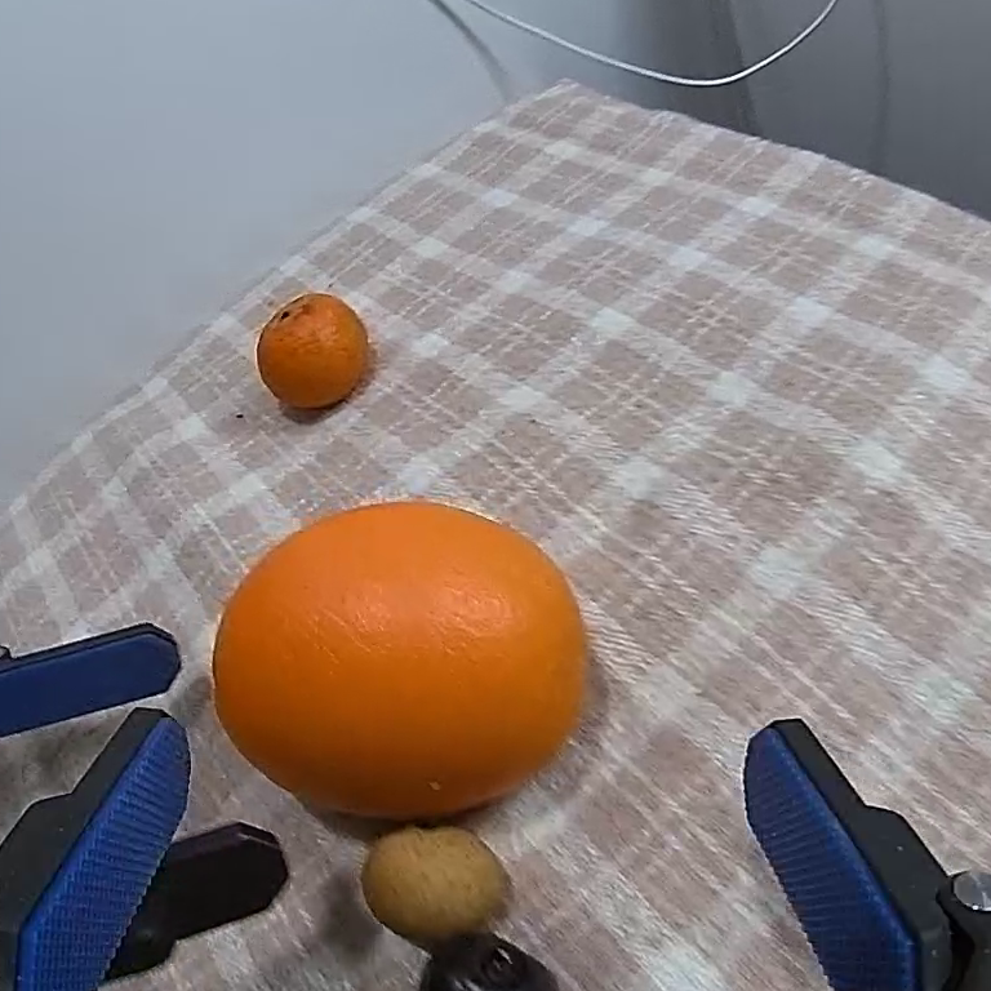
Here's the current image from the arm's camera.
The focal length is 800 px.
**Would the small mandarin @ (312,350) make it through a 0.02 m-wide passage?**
No

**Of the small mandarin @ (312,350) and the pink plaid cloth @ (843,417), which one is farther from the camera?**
small mandarin

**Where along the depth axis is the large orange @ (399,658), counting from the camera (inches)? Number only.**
5.3

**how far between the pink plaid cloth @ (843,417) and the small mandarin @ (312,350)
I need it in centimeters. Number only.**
16.2

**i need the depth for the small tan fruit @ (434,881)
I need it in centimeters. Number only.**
13.7

